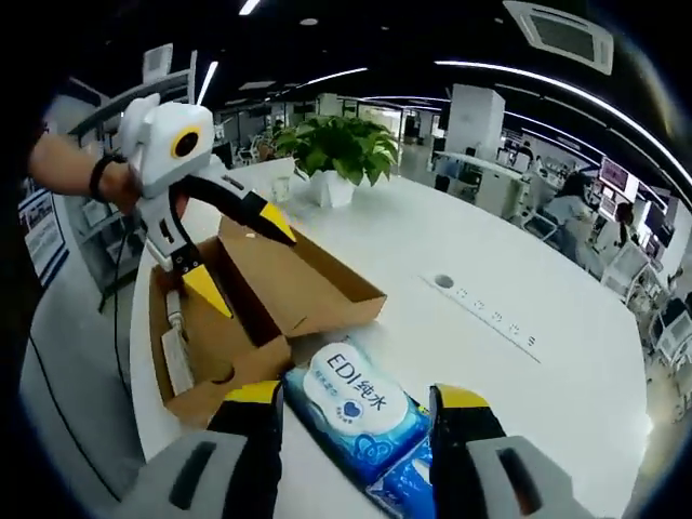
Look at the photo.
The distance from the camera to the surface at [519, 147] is 418.4 cm.
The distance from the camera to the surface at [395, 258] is 48.8 cm.
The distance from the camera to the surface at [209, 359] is 26.3 cm.
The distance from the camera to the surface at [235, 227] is 39.7 cm.
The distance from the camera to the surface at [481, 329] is 33.8 cm.
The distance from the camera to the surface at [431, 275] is 44.9 cm.
